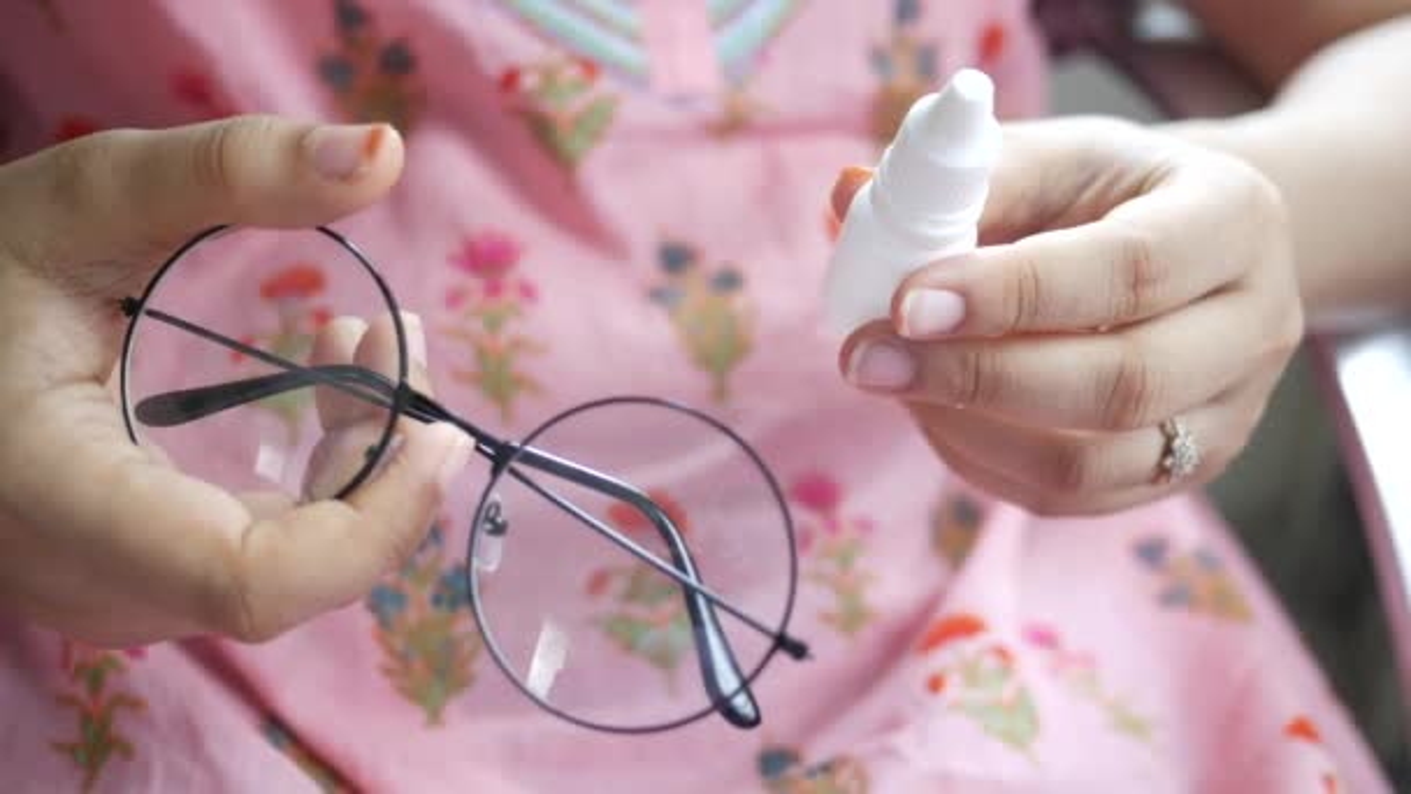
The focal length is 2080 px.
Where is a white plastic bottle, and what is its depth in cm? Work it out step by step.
Location: (915, 200)
Edges: (834, 330), (989, 80)
Apparent span = sqrt((989 - 834)^2 + (330 - 80)^2) = 294 px
True span: about 5.2 cm
Distance from the camera = focal length * true span / apparent span = 2080 * 5.2 / 294 = 36.8 cm
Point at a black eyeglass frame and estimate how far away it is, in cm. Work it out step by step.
Location: (500, 463)
Edges: (124, 300), (806, 658)
Apparent span = sqrt((806 - 124)^2 + (658 - 300)^2) = 770 px
True span: about 14.3 cm
Distance from the camera = focal length * true span / apparent span = 2080 * 14.3 / 770 = 38.6 cm
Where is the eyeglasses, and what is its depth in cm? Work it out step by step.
Location: (534, 497)
Edges: (145, 293), (804, 655)
Apparent span = sqrt((804 - 145)^2 + (655 - 293)^2) = 752 px
True span: about 14.8 cm
Distance from the camera = focal length * true span / apparent span = 2080 * 14.8 / 752 = 40.9 cm
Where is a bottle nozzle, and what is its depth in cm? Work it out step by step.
Location: (959, 119)
Edges: (950, 163), (971, 70)
Apparent span = sqrt((971 - 950)^2 + (163 - 70)^2) = 95 px
True span: about 1.6 cm
Distance from the camera = focal length * true span / apparent span = 2080 * 1.6 / 95 = 35.0 cm
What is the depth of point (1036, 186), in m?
0.444
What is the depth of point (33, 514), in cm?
36.4
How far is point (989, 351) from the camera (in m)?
0.402
